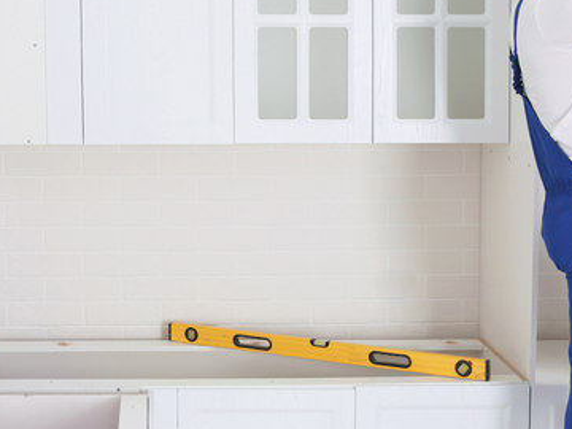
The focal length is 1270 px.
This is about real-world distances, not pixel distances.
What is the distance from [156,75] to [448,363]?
109 centimetres

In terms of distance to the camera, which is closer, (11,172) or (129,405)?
(129,405)

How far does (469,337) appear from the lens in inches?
155

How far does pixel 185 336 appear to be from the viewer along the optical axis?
3.78 meters

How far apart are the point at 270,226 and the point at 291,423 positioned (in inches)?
28.4

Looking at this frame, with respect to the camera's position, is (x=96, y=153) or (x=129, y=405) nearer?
(x=129, y=405)

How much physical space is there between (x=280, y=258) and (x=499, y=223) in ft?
2.17

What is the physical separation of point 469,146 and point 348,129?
1.90 ft

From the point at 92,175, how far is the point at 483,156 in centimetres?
117

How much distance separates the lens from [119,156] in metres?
3.78

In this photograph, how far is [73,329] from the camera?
382 centimetres

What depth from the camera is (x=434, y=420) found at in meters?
3.41

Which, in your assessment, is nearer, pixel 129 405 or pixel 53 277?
pixel 129 405

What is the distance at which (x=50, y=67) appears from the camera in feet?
10.9

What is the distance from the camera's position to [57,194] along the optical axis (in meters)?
3.78

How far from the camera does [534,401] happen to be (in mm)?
3420

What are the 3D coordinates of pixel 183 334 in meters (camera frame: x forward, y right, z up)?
(3.78, -0.31, -0.36)

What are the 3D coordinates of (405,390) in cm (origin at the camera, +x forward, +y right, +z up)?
(339, 31, -46)

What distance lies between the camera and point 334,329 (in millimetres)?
3918

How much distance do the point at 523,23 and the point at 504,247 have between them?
2.61ft

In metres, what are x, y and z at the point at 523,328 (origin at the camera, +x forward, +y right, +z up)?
(3.48, 0.64, -0.31)
